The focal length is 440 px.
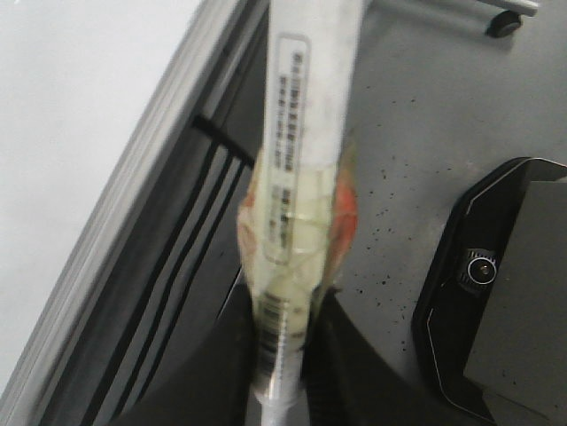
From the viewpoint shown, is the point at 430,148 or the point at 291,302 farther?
the point at 430,148

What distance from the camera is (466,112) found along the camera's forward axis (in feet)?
3.361

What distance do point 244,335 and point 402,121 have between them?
1028 millimetres

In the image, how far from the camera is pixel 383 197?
3.368 feet

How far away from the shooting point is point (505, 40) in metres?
1.038

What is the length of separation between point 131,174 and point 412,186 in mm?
863

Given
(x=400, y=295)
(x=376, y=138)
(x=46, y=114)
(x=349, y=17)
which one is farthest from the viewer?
(x=376, y=138)

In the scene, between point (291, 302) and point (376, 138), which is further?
point (376, 138)

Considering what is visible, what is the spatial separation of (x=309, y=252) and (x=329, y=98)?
0.032 meters

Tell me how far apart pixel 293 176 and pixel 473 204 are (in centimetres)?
90.9

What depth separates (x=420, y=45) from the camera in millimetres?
1078

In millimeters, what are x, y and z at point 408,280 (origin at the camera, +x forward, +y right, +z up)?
(982, 280, -191)

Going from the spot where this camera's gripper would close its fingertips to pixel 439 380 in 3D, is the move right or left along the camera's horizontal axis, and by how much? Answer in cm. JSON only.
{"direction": "right", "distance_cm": 29.1}

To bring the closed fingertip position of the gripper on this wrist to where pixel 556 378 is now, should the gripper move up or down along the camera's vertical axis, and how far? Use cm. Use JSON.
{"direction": "down", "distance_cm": 19.3}

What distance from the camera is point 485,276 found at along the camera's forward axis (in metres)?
0.786

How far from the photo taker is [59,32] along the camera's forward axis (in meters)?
0.206

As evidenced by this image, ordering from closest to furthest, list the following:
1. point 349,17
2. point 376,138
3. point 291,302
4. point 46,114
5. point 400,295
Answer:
1. point 349,17
2. point 291,302
3. point 46,114
4. point 400,295
5. point 376,138

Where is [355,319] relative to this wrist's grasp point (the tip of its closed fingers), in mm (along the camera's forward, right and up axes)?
(875, 163, -248)

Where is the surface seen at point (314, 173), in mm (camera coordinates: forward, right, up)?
(79, 6, 4)

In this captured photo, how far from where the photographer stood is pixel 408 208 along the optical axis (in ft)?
3.315

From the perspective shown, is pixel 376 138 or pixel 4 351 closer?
pixel 4 351

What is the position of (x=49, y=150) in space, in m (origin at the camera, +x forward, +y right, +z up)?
(0.216, -0.115, 0.022)

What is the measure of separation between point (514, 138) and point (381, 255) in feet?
1.297

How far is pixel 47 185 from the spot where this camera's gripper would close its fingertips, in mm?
160

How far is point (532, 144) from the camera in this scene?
98.2 centimetres

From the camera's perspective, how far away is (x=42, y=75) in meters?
0.206
